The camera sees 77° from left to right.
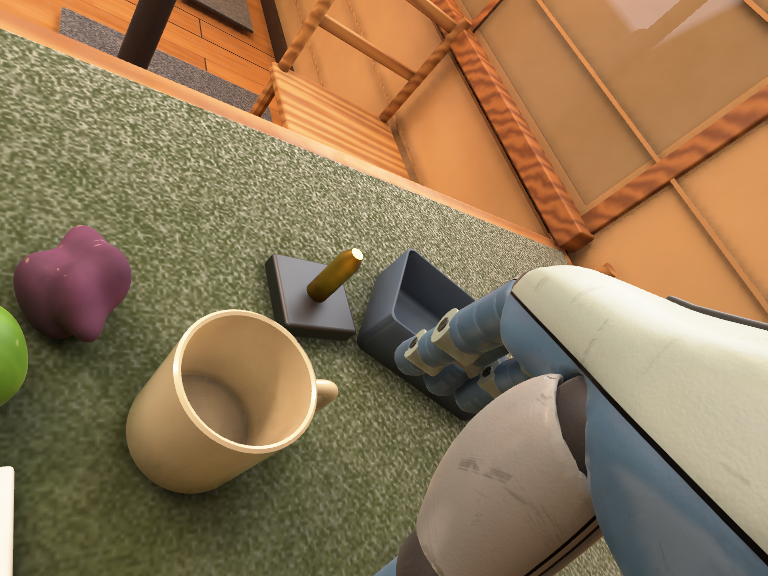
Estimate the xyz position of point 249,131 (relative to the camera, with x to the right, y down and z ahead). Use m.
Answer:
(-0.157, -0.183, 0.562)

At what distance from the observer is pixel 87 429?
0.294m

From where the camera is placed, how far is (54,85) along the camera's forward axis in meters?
0.417

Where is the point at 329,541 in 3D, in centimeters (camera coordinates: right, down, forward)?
(-4.0, 18.7, 35.6)

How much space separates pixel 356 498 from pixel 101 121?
1.294 ft

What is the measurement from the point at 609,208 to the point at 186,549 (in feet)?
3.340

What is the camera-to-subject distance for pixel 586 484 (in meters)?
0.068

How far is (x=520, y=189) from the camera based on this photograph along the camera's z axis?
1233 mm

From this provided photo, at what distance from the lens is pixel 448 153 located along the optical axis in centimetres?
143.9

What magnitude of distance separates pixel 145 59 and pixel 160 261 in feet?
3.969

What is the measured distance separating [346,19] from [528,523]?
7.296 ft

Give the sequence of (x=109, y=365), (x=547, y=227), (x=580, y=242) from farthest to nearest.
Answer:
(x=547, y=227), (x=580, y=242), (x=109, y=365)

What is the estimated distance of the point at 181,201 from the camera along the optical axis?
0.439 meters

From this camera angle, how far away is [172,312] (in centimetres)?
37.3

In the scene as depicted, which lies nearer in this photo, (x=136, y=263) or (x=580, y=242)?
(x=136, y=263)

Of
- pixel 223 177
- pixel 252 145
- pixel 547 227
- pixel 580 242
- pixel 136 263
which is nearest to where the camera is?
pixel 136 263

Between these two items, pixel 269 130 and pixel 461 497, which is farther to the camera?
pixel 269 130

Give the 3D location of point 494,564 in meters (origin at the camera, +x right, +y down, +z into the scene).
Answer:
(0.017, 0.042, 0.073)

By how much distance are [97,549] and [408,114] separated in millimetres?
1535

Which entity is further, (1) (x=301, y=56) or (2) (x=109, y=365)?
(1) (x=301, y=56)

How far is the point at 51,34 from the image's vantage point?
1.486ft

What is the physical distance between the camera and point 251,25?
229.7 centimetres

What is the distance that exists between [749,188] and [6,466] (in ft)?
3.587
